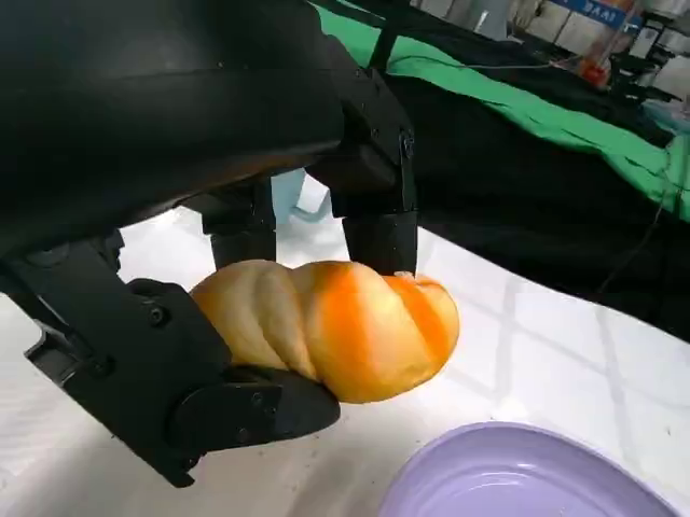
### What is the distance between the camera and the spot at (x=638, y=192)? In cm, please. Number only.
56.7

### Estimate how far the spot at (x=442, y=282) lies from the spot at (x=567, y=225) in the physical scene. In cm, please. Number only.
35.4

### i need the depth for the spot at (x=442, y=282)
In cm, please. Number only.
37.3

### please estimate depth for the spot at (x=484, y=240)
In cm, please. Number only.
67.4

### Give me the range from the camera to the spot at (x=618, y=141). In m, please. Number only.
0.632

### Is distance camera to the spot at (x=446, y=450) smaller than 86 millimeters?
Nope

